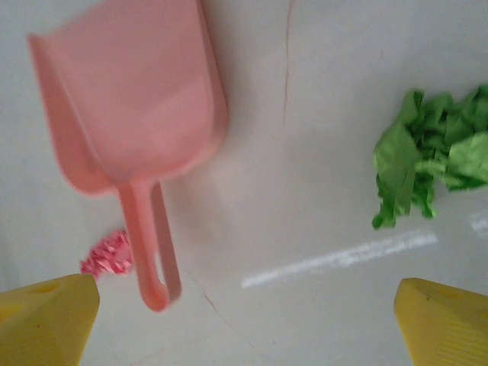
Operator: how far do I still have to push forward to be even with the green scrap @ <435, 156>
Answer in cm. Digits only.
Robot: 4.8
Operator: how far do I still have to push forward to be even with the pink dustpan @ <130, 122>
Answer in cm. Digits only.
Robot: 14.0
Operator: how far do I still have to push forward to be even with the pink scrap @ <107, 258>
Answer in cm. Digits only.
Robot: 11.6
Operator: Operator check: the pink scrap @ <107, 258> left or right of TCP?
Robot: left
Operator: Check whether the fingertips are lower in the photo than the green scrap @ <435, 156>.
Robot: Yes
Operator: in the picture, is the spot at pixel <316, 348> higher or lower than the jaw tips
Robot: Lower
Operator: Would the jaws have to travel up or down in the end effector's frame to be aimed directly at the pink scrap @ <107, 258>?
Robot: down
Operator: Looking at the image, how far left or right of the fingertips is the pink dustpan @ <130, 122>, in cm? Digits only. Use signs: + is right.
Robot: -8.3
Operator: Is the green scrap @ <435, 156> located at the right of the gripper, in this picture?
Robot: Yes
